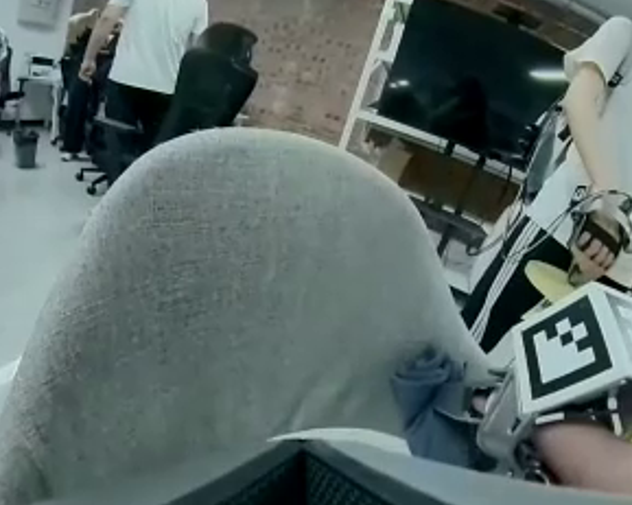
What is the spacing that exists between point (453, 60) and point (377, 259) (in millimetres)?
1735

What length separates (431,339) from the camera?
300 mm

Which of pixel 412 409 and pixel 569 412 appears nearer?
pixel 569 412

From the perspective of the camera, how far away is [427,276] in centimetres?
29.1

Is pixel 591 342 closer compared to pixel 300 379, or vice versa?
pixel 591 342

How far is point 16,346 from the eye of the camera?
792mm

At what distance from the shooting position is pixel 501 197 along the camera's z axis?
8.029 ft

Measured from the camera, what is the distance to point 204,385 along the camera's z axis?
21.2cm

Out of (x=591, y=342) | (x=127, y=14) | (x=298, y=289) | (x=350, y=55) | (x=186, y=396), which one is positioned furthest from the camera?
(x=350, y=55)

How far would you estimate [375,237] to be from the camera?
0.266 metres

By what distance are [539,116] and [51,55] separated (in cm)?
564.6

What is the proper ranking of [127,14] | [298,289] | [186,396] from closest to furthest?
[186,396]
[298,289]
[127,14]

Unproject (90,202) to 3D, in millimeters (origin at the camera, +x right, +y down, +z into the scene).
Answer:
(-1497, -360, 1934)

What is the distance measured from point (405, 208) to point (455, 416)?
0.595 feet

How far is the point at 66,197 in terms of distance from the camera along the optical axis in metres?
1.893

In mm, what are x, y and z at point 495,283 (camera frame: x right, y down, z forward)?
(483, 77, 834)

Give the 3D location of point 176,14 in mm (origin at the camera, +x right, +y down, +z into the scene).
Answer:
(-718, -1279, 1473)

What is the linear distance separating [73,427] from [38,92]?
5.612 meters

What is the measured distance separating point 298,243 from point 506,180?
2682 millimetres

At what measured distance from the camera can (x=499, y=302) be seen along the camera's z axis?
82.1 cm

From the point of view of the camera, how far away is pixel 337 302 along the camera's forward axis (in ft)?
0.868

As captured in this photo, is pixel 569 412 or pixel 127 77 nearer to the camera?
pixel 569 412

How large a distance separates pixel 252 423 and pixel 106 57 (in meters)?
2.604
